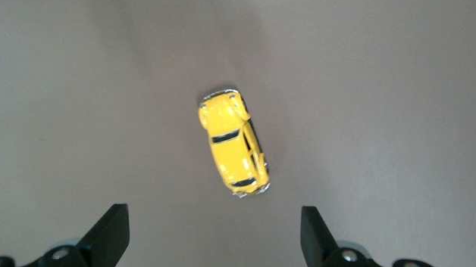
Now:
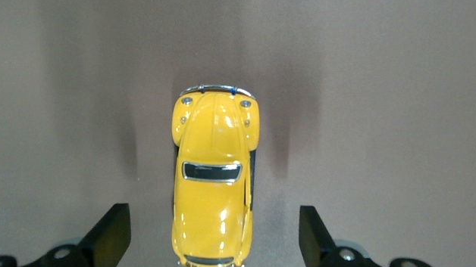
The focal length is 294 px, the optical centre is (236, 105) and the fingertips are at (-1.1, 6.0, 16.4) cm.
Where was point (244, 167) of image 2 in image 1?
[241, 129]
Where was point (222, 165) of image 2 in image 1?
[230, 132]
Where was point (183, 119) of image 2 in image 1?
[205, 116]
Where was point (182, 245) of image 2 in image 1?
[228, 178]
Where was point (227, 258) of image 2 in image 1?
[253, 177]
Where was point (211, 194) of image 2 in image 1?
[230, 148]
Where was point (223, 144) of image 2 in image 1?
[227, 121]
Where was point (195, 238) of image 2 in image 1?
[232, 172]
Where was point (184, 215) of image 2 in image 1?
[221, 161]
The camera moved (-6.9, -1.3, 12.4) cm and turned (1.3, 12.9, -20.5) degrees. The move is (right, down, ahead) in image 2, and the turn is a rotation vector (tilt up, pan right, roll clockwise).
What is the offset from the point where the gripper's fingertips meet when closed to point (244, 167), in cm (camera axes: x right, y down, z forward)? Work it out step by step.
In image 1: (241, 129)
Lens distortion: small
Corrected for the turn = (241, 129) rotated by (-1.3, -12.9, 20.5) degrees = (165, 125)
Shift in x = 165 − 244 = -79 px
Pixels from centre = 165 − 236 = -71 px
Depth = (focal length × move right − pixels from centre × move ahead) ÷ shift = (294 × (-6.9) − (-71) × 12.4) ÷ (-79) = (-2028.6 − (-880.4)) ÷ (-79) = -1148.2 ÷ (-79) = 14.5 cm
Right of the camera = (x − centre x) × depth ÷ focal length = (244 − 236) × 14.5 ÷ 294 = 0.4 cm
Down from the camera = (y − centre y) × depth ÷ focal length = (167 − 105) × 14.5 ÷ 294 = 3.1 cm
Offset = (right, down, depth) − fingertips = (0.4, 3.1, 14.5) − (-1.1, 6.0, 16.4) = (1.5, -2.9, -1.9) cm
Would closing now pinch that exact spot? no
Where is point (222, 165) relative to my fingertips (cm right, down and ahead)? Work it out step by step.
In image 1: (230, 132)
Lens distortion: small
Corrected for the turn = (230, 132) rotated by (-1.3, -12.9, 20.5) degrees = (153, 124)
Shift in x = 153 − 222 = -69 px
Pixels from centre = 153 − 236 = -83 px
Depth = (focal length × move right − pixels from centre × move ahead) ÷ shift = (294 × (-6.9) − (-83) × 12.4) ÷ (-69) = (-2028.6 − (-1029.2)) ÷ (-69) = -999.4 ÷ (-69) = 14.5 cm
Right of the camera = (x − centre x) × depth ÷ focal length = (222 − 236) × 14.5 ÷ 294 = -0.7 cm
Down from the camera = (y − centre y) × depth ÷ focal length = (165 − 105) × 14.5 ÷ 294 = 3.0 cm
Offset = (right, down, depth) − fingertips = (-0.7, 3.0, 14.5) − (-1.1, 6.0, 16.4) = (0.4, -3.0, -1.9) cm
Would closing now pinch that exact spot? no
